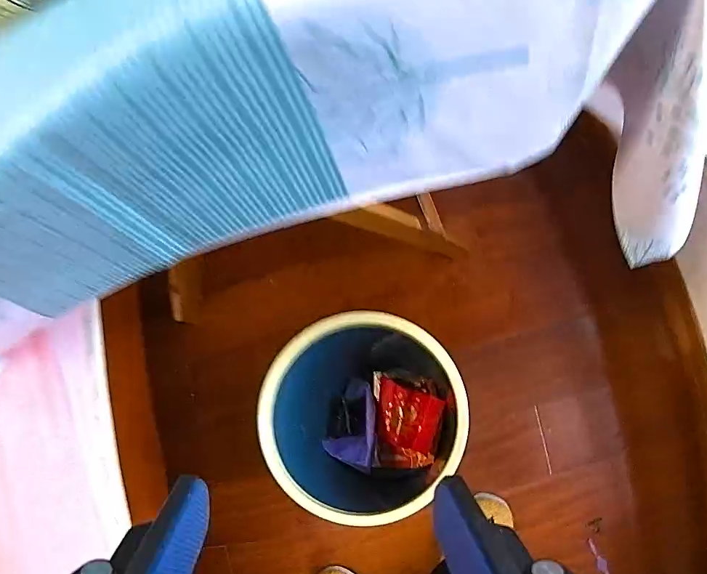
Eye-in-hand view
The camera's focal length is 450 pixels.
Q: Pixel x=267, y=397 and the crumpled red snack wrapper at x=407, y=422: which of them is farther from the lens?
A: The crumpled red snack wrapper at x=407, y=422.
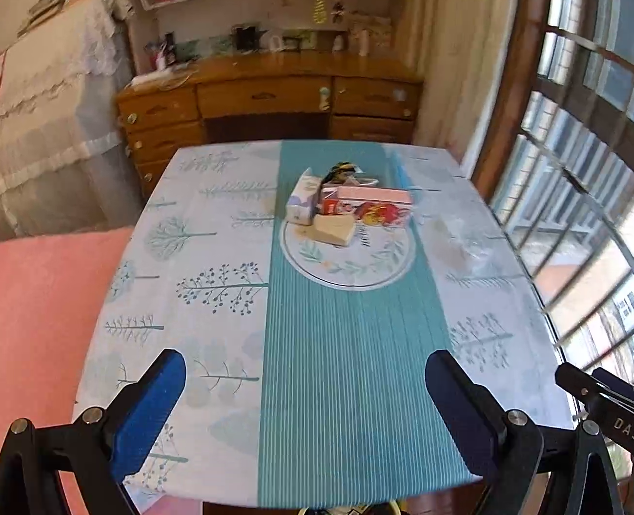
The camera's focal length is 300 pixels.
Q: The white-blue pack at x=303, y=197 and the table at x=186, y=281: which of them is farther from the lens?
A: The white-blue pack.
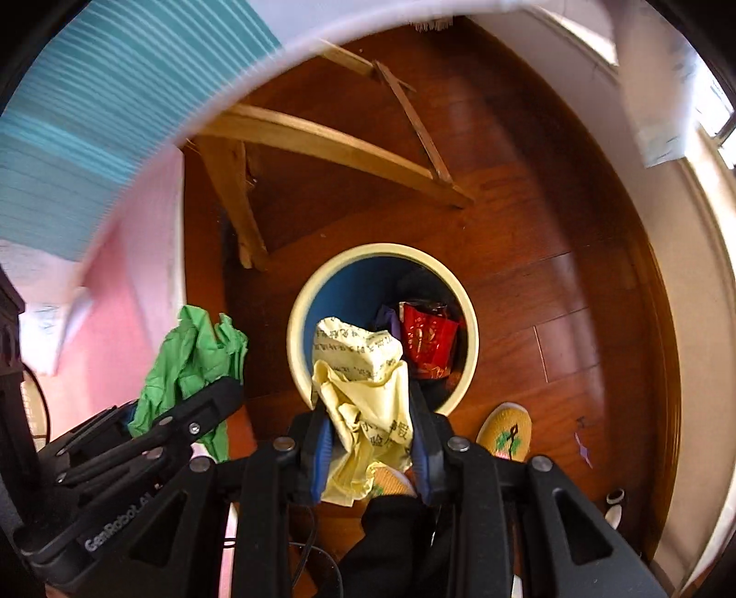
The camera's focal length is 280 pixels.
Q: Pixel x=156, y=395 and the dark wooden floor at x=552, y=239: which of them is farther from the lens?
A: The dark wooden floor at x=552, y=239.
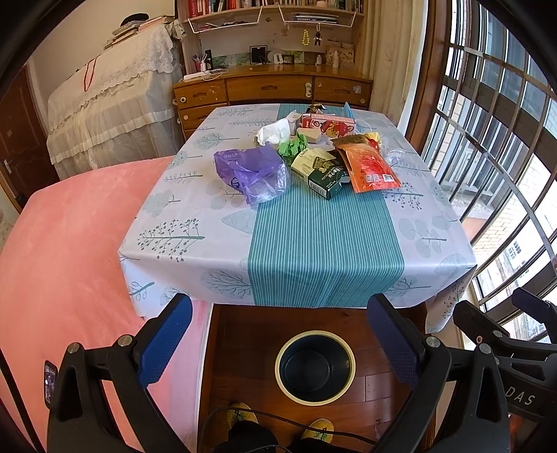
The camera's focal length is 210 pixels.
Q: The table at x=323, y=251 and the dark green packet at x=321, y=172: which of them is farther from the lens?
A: The dark green packet.
